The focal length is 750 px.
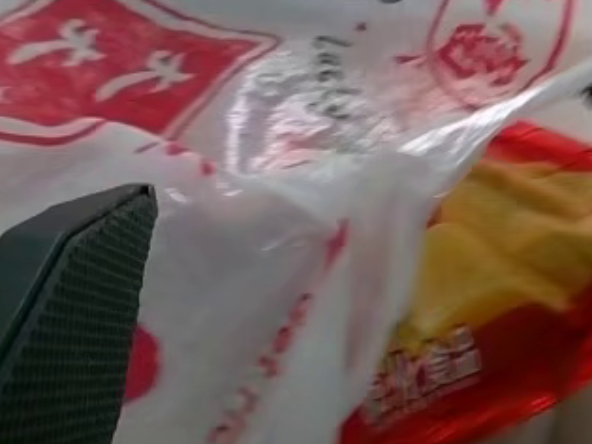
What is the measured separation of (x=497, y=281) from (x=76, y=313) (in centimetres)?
13.0

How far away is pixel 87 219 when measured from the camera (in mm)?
85

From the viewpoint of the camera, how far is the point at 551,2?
18.8 centimetres

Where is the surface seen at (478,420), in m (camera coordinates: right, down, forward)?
(0.043, 0.047, 0.178)

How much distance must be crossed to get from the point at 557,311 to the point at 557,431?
0.06 meters

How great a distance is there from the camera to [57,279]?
0.07 m

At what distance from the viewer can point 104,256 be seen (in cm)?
8.6

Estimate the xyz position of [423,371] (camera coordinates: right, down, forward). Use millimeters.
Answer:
(31, 36, 180)

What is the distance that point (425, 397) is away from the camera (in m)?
0.18

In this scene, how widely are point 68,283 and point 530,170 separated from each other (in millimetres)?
148

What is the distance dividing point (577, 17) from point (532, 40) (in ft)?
0.04

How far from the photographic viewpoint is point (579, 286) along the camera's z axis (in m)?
0.18

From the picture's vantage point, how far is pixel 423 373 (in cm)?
18.0

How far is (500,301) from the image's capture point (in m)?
0.18

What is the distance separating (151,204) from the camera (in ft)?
0.34

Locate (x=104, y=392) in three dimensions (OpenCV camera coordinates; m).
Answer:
(-0.021, 0.019, 0.085)
